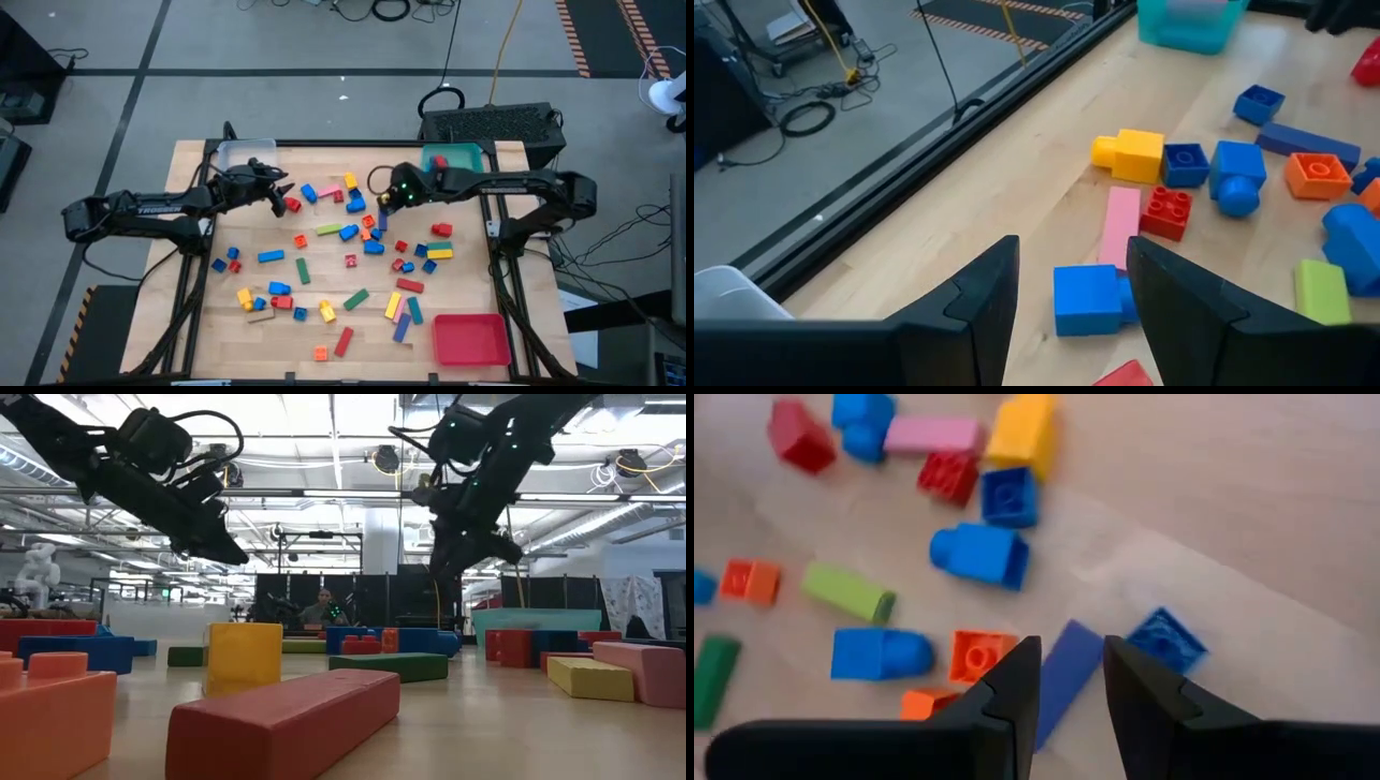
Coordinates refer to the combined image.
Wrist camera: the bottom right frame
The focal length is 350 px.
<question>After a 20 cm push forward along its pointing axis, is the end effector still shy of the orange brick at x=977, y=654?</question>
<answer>no</answer>
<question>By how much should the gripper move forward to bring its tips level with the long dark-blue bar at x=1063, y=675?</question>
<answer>66 mm or so.</answer>
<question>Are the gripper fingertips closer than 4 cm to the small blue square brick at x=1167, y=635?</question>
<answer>no</answer>
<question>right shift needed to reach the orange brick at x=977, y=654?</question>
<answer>no</answer>
